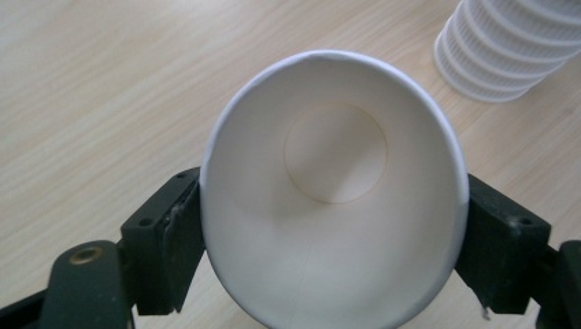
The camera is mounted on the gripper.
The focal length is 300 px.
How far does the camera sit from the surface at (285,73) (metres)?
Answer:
Roughly 0.083 m from the viewpoint.
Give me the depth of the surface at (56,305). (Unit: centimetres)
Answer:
About 5.2 cm.
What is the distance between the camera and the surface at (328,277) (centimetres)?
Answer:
That's 9.4 cm.
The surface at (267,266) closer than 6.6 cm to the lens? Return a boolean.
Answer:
False
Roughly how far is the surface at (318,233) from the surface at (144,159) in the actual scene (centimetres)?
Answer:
About 15.6 cm apart.
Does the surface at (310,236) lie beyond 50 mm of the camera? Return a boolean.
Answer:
True
